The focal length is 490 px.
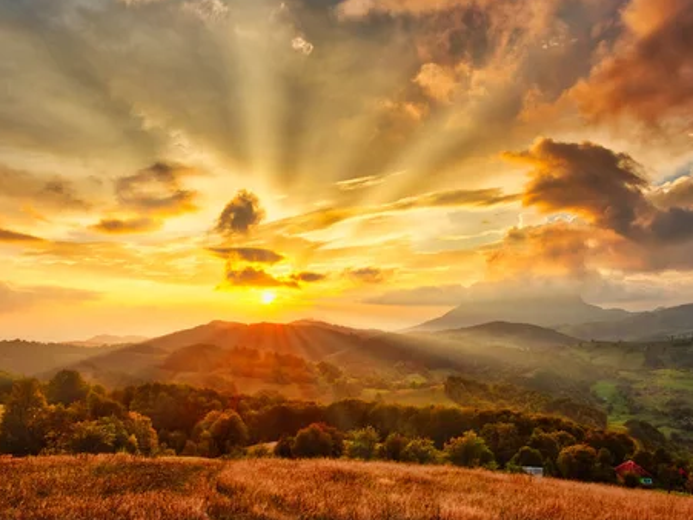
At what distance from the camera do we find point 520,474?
26.7m

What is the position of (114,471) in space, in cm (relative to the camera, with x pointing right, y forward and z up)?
(-816, 1657, -748)

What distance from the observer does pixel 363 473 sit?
65.1ft

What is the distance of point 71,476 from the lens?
14968mm

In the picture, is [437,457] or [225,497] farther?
[437,457]

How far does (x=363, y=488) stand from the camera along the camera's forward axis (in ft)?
51.9

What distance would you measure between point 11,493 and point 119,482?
118 inches

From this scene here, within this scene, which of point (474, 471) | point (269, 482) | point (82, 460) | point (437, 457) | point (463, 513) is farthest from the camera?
point (437, 457)

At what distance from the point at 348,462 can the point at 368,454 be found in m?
45.6

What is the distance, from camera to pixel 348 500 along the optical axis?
13348 mm

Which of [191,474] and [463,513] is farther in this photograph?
[191,474]

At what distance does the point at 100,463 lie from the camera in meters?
17.9

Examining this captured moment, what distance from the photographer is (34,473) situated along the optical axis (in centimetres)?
1516

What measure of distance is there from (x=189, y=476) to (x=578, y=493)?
1486cm

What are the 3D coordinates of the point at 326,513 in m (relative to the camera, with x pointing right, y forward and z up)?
(-0.51, 11.61, -6.05)

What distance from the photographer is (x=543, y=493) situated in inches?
732

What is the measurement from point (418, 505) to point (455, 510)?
3.36 ft

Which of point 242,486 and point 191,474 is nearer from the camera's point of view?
point 242,486

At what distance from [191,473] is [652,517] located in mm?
14422

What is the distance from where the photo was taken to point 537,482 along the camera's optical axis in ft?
78.0

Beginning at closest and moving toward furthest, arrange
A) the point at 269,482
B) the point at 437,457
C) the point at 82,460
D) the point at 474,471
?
1. the point at 269,482
2. the point at 82,460
3. the point at 474,471
4. the point at 437,457

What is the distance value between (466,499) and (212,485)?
25.4 ft

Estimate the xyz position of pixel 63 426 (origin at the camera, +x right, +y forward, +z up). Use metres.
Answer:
(-44.56, 73.72, -26.58)
